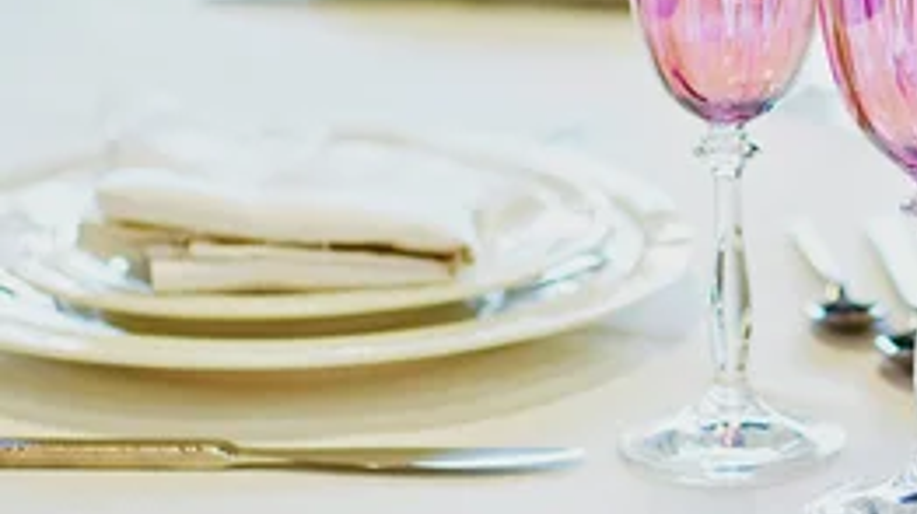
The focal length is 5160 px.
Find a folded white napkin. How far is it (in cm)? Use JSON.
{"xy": [285, 215], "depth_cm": 146.9}
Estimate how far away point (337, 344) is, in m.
1.44
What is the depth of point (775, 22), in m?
1.39
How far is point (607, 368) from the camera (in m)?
1.49
